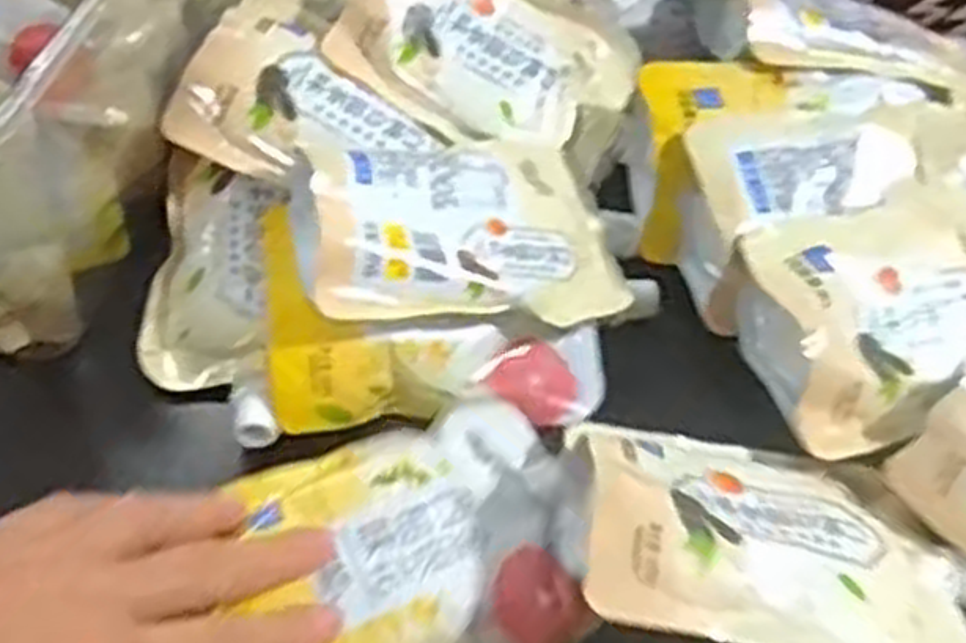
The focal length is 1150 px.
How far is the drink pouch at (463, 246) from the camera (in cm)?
43.9
